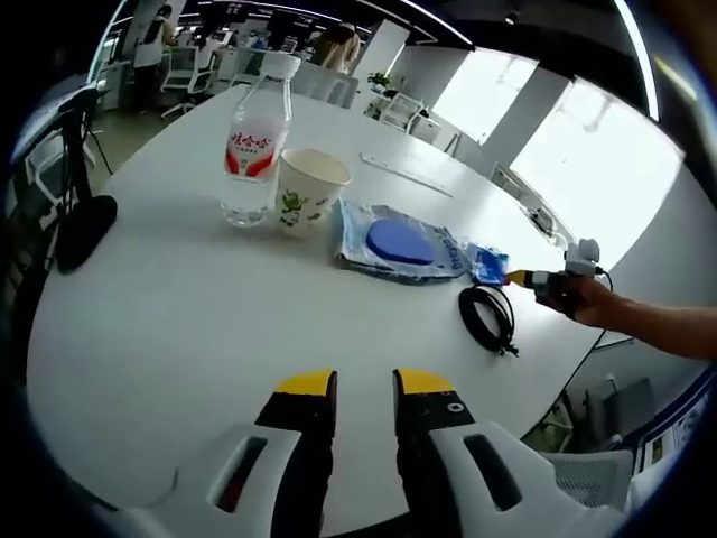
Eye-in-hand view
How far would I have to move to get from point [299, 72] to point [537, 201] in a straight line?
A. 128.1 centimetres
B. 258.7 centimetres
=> B. 258.7 centimetres
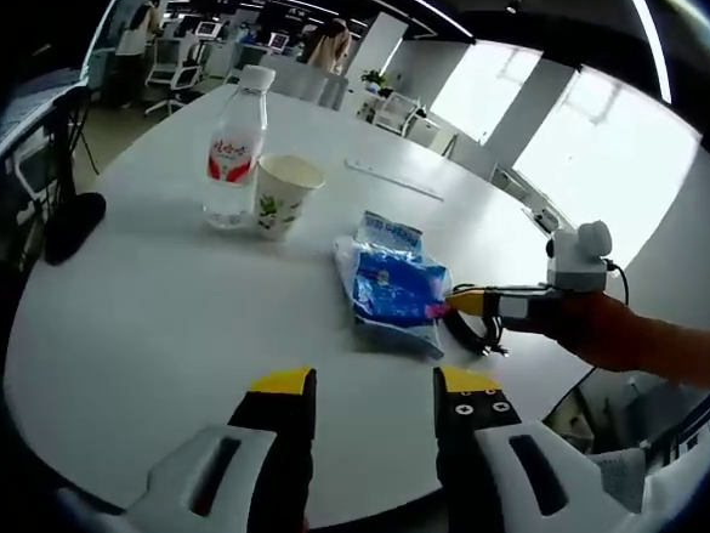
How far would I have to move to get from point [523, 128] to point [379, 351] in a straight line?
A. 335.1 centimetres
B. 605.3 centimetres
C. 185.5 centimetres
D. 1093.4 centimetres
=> A. 335.1 centimetres
